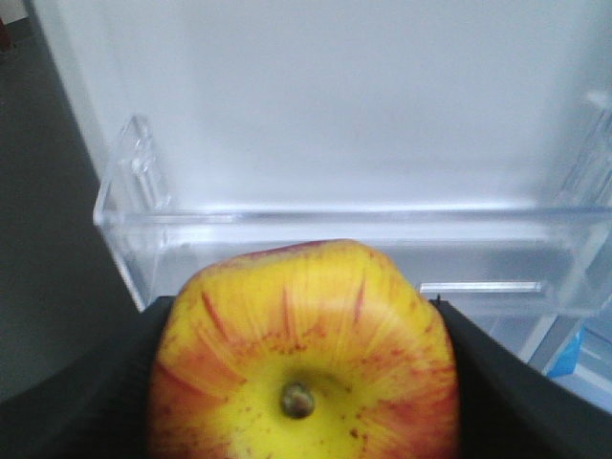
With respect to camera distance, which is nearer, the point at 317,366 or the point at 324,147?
the point at 317,366

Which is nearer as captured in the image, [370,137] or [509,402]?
[509,402]

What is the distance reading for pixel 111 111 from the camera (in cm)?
24.5

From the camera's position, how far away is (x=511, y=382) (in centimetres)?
8.0

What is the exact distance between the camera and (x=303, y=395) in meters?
0.09

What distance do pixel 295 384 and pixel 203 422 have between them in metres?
0.02

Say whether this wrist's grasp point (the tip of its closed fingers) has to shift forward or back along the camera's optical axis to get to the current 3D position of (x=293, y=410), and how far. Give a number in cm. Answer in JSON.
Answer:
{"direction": "back", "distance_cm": 3.3}

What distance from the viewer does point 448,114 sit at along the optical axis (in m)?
0.26

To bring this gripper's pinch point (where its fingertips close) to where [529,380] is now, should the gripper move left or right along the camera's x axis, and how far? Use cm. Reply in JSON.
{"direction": "right", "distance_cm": 3.8}

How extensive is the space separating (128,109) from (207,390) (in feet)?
0.64

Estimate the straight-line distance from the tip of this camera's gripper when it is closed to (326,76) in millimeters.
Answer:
154

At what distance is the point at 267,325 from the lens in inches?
3.43

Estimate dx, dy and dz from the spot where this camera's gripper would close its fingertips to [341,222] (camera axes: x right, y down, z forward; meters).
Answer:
(0.022, -0.025, 0.167)

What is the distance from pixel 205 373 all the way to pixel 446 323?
51 mm

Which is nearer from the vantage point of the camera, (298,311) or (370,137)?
(298,311)

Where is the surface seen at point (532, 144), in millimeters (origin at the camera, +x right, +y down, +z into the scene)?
(142, -44, 300)

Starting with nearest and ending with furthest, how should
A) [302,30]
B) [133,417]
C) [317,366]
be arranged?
[133,417], [317,366], [302,30]

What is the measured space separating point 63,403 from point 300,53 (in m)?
0.19

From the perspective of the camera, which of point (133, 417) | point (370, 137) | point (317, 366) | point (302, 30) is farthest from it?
point (370, 137)

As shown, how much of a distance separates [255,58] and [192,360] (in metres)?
0.18

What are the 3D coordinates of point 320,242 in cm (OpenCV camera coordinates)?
(0.3, 0.6, 10.3)

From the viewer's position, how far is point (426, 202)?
0.968 feet

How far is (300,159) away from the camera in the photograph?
273 millimetres

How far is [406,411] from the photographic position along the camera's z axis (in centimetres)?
9.0

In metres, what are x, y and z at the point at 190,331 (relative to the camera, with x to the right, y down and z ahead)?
(-0.022, 0.023, 0.092)

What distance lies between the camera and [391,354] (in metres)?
0.09

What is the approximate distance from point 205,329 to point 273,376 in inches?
0.62
